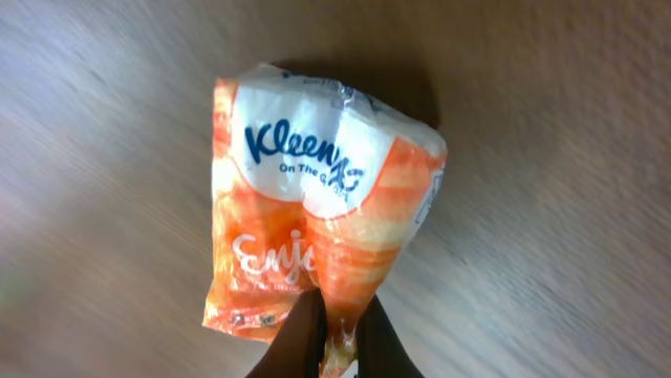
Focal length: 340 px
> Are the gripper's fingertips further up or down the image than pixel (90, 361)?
up
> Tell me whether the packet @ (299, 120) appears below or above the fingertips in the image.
above
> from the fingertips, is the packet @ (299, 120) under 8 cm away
yep
